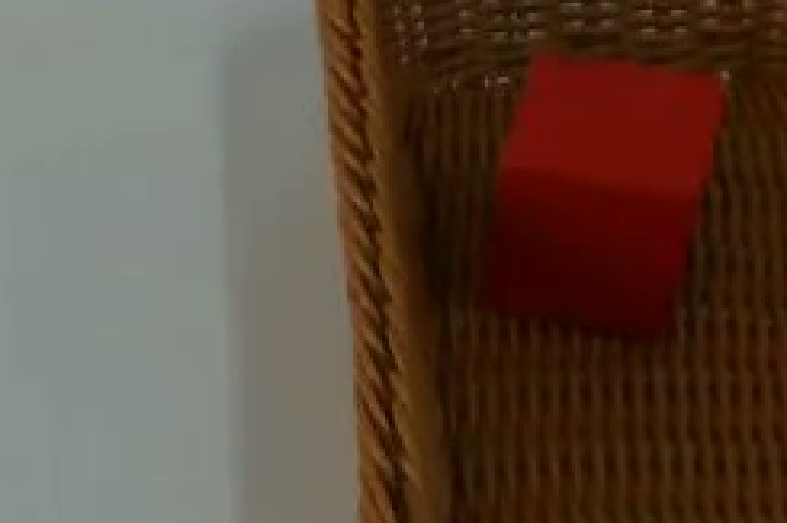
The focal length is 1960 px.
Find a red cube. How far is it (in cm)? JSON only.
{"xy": [615, 139], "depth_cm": 49.5}
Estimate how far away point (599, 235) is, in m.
0.498
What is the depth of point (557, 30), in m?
0.591
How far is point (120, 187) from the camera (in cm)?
58.5
